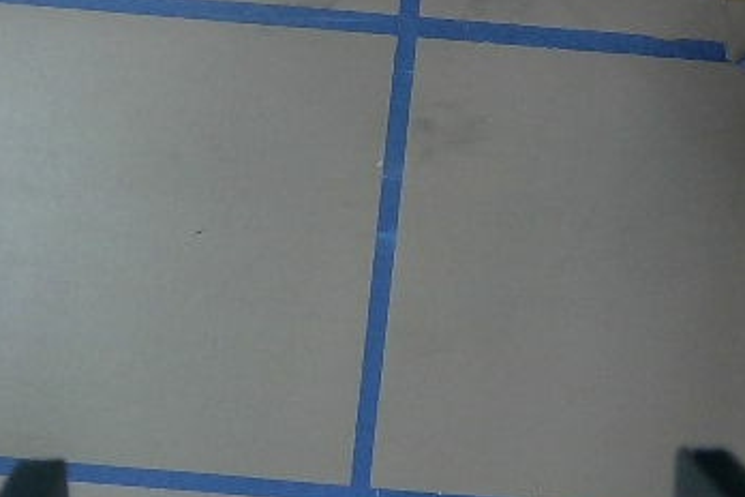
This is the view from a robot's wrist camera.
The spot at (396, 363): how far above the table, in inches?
Its height is 0.0 in.
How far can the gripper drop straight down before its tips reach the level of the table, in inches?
The tips are 12.9 in up.
